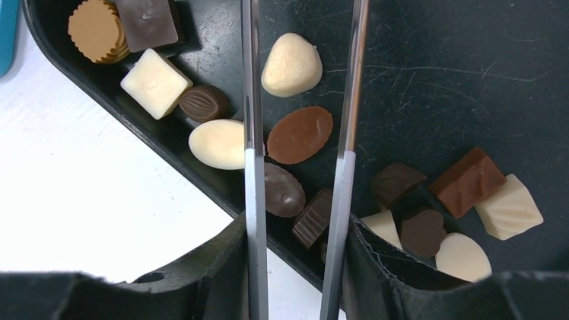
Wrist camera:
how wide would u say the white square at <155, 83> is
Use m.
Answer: 0.028 meters
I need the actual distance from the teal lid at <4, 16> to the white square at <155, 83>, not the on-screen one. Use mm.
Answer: 96 millimeters
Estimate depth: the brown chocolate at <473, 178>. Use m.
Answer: 0.169 meters
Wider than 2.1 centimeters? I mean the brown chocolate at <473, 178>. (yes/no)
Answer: Yes
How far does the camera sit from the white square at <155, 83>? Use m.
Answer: 0.170 meters
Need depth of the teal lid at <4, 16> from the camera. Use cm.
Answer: 18.0 centimeters
